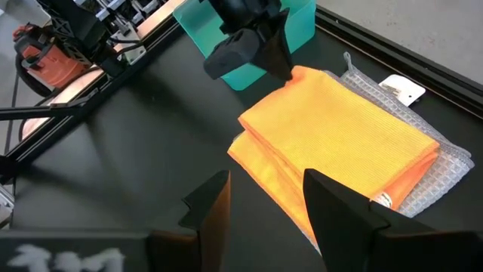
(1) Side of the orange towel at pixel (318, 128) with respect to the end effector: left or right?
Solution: right
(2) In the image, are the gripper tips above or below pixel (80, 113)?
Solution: below
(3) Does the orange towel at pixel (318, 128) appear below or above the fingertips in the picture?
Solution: above
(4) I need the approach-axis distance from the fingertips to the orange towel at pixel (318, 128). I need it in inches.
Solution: 7.4 in
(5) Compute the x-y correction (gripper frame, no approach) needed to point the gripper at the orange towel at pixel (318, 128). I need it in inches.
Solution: 3.2 in right, then 1.5 in down
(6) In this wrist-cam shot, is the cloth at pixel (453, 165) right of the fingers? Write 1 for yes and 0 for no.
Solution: 1
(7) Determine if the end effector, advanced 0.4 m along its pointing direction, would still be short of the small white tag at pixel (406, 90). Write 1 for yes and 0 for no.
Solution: 0
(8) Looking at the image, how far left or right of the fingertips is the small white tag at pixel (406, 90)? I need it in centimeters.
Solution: 19.0 cm right
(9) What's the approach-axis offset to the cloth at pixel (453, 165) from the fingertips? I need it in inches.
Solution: 4.3 in
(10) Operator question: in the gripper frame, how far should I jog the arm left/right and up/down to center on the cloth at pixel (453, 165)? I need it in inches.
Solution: 7.5 in right, then 1.9 in down
